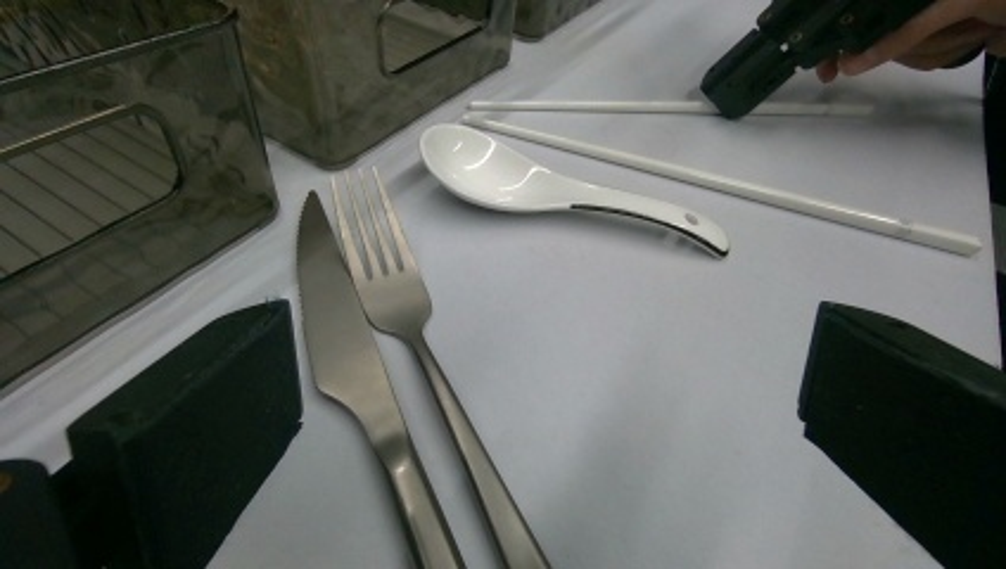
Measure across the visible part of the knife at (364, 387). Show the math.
True span ≈ 1.7 cm
Opposite edges: (335, 399), (388, 378)
Span in the image = √((388 - 335)² + (399 - 378)²) = 57 px
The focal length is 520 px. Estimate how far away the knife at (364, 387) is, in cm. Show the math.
Distance = focal length · true span / span in the image = 520 · 1.7 / 57 = 15.5 cm
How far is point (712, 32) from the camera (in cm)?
37.7
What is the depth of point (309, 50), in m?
0.192
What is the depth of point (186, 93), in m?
0.154
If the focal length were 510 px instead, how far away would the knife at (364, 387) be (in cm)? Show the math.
Distance = focal length · true span / span in the image = 510 · 1.7 / 57 = 15.2 cm
